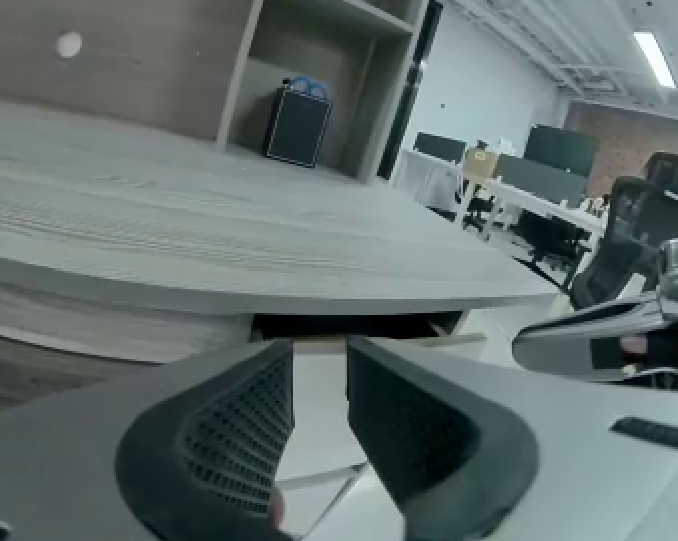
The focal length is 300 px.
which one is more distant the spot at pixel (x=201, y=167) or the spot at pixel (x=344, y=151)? The spot at pixel (x=344, y=151)
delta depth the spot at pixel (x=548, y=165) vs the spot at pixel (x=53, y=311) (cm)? 183.5 centimetres
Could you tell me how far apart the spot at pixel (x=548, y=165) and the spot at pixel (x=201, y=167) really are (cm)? 252.5 centimetres
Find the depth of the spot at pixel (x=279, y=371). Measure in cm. 10.9 centimetres
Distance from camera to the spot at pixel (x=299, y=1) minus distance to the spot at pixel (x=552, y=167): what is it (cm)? -161.7 centimetres
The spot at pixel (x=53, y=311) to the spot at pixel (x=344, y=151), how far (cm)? 53.1 centimetres
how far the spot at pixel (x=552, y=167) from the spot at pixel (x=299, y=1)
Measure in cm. 236.7 centimetres
